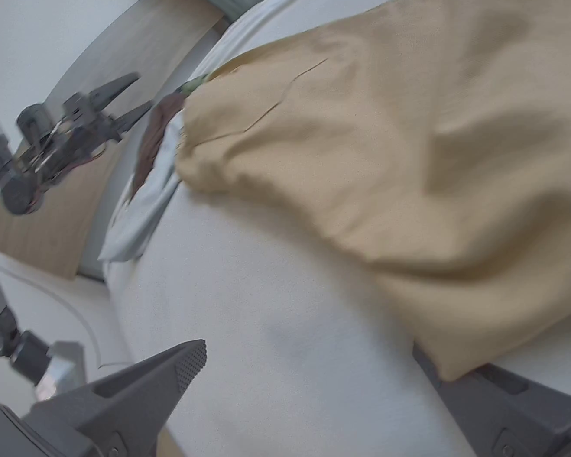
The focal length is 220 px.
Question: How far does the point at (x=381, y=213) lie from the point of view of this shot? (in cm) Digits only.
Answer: 8.3

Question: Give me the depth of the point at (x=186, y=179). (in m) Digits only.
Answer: 0.233

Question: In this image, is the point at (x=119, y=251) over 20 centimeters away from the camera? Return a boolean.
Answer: True

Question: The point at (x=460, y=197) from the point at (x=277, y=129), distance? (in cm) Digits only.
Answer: 9.8

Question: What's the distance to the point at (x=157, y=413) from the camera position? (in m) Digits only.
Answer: 0.054

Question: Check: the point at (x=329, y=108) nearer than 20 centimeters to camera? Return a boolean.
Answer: True

